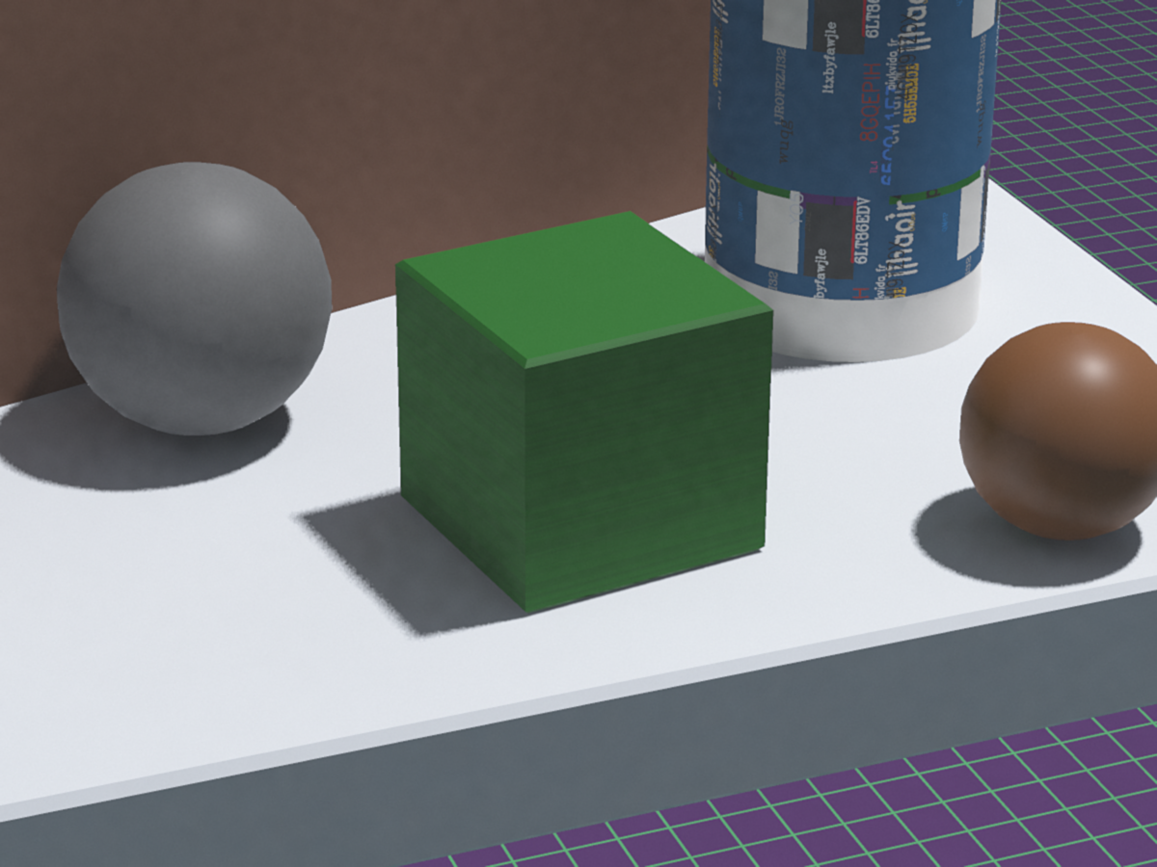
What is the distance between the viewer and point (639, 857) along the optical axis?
6.688 ft

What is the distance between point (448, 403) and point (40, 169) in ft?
0.371

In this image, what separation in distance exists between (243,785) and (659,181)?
0.255 metres

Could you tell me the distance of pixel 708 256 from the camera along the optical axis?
2.319 feet

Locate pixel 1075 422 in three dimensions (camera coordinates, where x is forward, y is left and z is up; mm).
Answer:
(592, -94, 2)

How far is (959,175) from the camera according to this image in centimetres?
68.0

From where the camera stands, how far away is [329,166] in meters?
0.696

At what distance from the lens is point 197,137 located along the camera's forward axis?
67.2 cm

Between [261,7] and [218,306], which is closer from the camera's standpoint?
[218,306]

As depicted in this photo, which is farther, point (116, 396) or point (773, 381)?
point (773, 381)

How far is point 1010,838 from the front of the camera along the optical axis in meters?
2.060

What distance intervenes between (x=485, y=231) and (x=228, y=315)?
11.9 centimetres

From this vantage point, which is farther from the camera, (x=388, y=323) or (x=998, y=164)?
(x=998, y=164)

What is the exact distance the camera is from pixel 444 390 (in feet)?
1.969

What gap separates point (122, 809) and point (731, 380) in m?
0.141

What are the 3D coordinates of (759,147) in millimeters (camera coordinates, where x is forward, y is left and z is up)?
(676, -39, 62)

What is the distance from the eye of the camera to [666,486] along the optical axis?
0.594 m
